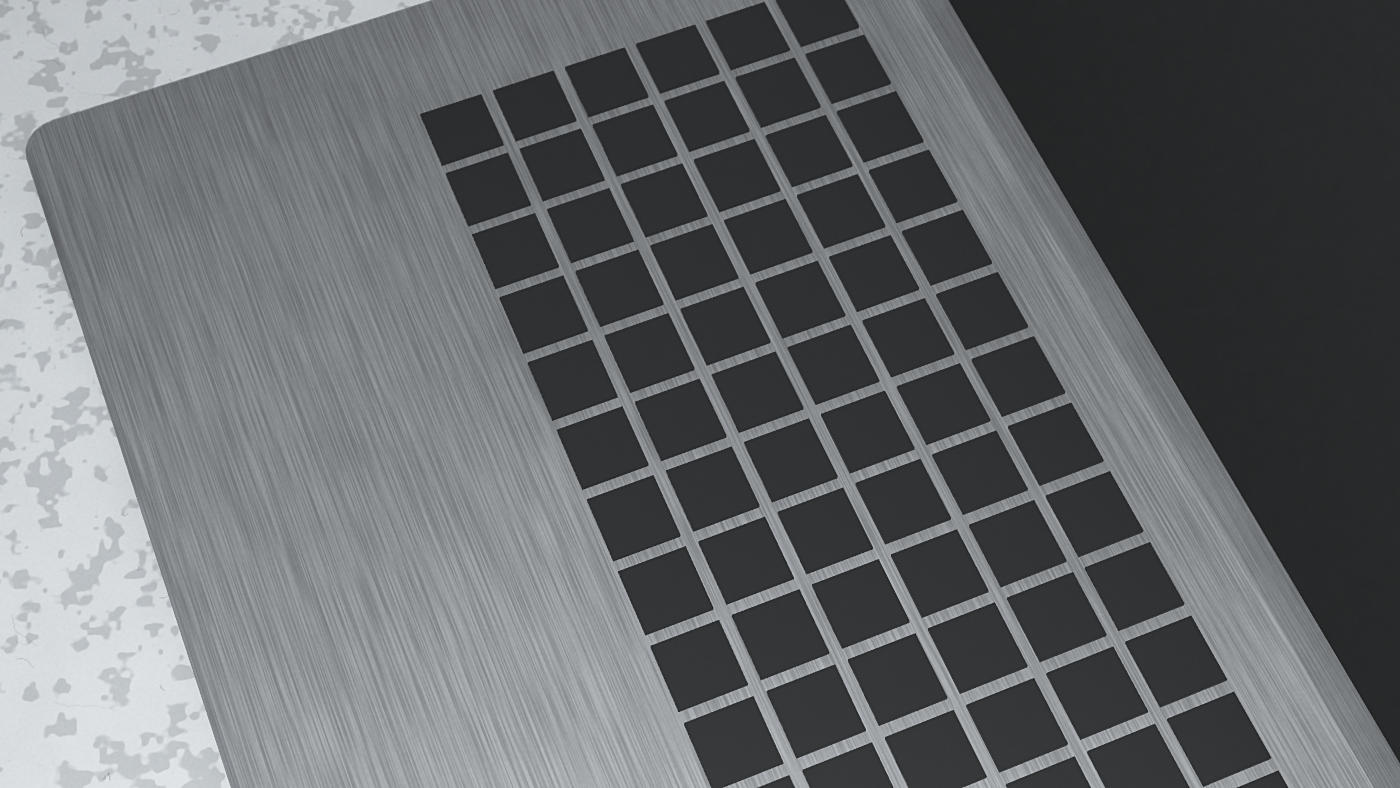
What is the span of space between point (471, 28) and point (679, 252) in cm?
8.6

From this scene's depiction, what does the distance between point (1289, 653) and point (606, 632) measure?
0.483 ft

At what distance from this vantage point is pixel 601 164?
546mm

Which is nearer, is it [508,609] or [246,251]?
[508,609]

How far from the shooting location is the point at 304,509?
50.1cm

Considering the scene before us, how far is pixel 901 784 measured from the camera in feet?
1.542

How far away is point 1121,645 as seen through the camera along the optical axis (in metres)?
0.485

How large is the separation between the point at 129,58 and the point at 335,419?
0.129 m

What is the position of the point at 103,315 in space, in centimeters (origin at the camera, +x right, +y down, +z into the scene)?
(-13.9, -1.8, 52.5)

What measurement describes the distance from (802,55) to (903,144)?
0.037 meters

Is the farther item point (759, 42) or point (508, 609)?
point (759, 42)

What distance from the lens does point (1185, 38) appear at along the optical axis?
19.56 inches

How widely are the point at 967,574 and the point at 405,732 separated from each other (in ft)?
0.413

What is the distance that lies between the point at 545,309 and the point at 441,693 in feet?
0.318

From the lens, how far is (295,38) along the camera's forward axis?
58.0 centimetres

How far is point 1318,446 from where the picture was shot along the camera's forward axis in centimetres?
47.5

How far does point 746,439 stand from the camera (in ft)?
1.672

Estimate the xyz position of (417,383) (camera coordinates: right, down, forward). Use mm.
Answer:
(-65, -2, 516)

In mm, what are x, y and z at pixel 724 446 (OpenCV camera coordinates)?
(6, 12, 509)

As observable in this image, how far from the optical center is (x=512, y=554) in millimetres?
495
